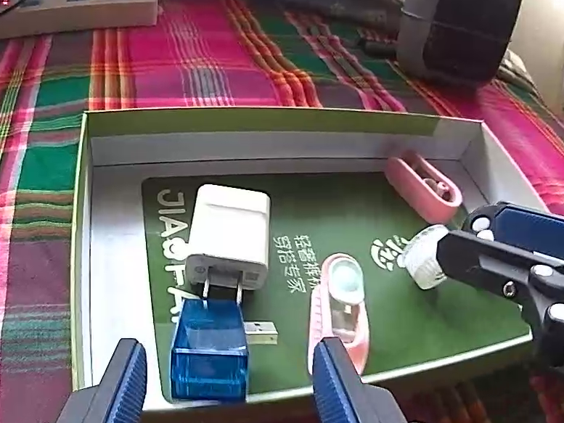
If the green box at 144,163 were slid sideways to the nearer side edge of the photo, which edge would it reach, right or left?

Left

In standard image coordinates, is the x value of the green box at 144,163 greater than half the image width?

No

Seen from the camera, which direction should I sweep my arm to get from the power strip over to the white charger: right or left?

Right

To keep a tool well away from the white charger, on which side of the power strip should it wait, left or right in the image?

Left

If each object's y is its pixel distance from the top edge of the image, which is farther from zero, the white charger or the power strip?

The white charger

